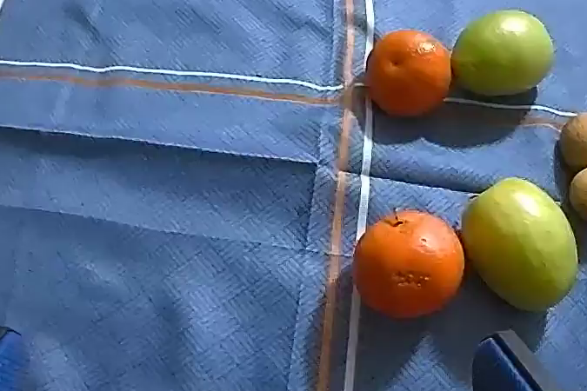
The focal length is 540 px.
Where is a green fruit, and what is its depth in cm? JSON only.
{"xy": [519, 238], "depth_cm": 16.5}
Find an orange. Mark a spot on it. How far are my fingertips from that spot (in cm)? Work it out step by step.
Where the fingertips would meet: pixel (244, 311), depth ~ 13.1 cm
Orange: pixel (408, 258), depth ~ 16.6 cm
Forward = object depth - fingertip depth = 16.6 - 13.1 = 3.5 cm
Right of the fingertips ~ 5.3 cm
Down from the fingertips ~ -0.7 cm
Distance = sqrt(forward**2 + right**2 + down**2) = sqrt(3.5**2 + 5.3**2 + (-0.7)**2) = 6.4 cm
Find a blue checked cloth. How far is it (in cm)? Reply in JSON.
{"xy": [70, 105], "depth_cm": 23.8}
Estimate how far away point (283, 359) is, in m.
0.19
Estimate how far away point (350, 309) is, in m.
0.19
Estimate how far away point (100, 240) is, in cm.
21.1
